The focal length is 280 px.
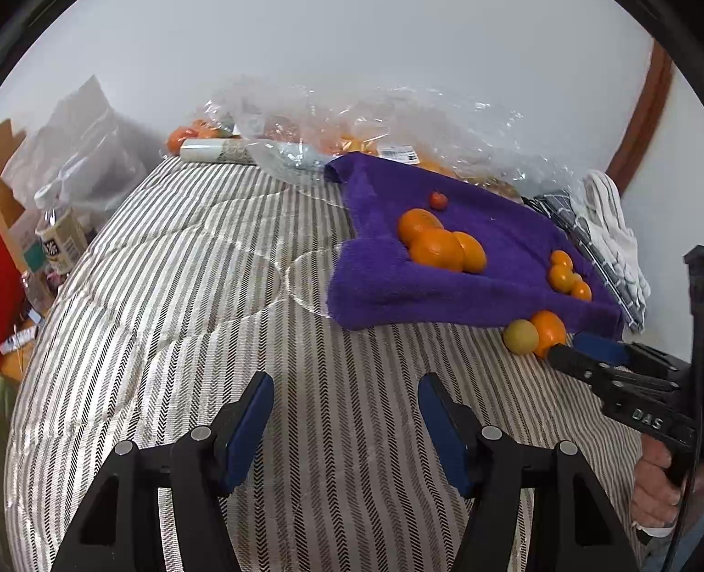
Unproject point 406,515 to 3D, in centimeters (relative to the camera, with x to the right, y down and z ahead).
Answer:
(2.5, 10.1, 9.3)

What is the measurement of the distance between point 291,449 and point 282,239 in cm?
15.3

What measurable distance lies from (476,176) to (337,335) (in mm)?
377

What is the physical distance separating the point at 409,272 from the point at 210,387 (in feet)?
0.398

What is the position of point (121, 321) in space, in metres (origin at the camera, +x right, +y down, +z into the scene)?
(-0.138, 0.018, 0.127)

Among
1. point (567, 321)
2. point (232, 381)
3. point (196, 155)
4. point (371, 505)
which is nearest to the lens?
point (371, 505)

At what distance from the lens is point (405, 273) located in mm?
156

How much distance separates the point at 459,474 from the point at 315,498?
6.5cm

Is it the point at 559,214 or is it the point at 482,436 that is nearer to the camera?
the point at 482,436

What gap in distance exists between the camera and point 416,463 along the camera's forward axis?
0.115 m

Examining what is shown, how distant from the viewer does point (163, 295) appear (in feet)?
0.487

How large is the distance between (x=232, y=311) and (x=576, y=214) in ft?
1.959

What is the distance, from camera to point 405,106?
369mm

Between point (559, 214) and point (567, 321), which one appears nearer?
point (567, 321)

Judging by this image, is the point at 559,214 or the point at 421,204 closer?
the point at 421,204

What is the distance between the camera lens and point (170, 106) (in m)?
0.324

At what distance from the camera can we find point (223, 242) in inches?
7.73

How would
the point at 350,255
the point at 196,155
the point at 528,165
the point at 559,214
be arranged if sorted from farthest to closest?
the point at 559,214
the point at 528,165
the point at 196,155
the point at 350,255

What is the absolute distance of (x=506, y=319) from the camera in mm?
194

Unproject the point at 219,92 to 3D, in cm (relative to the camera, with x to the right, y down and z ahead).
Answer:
(-15.4, -23.2, 24.9)

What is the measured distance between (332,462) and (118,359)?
12.4cm

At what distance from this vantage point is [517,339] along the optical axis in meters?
0.176

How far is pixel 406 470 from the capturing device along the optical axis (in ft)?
0.365
